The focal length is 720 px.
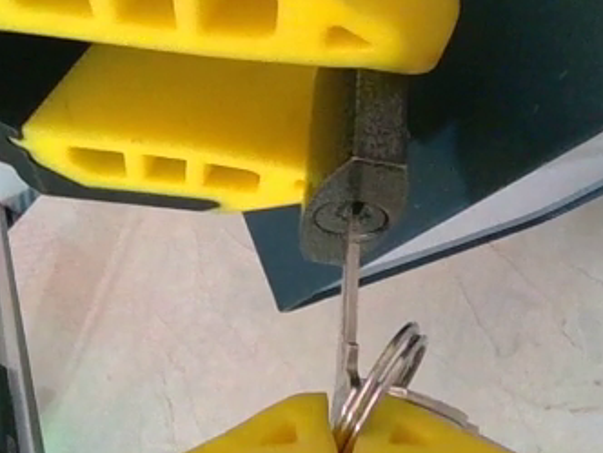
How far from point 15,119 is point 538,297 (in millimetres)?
204

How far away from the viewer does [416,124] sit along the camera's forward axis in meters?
0.130

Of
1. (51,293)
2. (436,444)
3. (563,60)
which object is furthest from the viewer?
(51,293)

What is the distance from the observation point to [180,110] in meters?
0.120

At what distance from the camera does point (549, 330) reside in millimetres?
254

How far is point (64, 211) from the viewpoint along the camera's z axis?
1.848 ft

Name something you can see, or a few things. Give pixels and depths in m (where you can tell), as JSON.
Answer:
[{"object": "small dark padlock", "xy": [369, 159], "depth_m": 0.093}, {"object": "thin silvery key", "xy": [351, 286]}, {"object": "key ring", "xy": [391, 368]}]

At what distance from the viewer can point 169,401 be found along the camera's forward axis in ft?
1.206

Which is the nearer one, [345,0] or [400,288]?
[345,0]

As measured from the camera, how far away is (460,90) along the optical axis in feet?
0.396

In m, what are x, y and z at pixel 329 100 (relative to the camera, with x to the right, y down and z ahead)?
(0.004, -0.019, 0.105)

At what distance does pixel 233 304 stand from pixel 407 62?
292 millimetres

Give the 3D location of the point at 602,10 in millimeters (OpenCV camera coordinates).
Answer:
(43, -31, 97)

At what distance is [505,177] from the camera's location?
0.372 ft

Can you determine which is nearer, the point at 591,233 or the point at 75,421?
the point at 591,233

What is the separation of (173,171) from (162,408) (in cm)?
26.5

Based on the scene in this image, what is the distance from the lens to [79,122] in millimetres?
117

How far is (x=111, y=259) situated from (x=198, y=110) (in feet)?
1.232
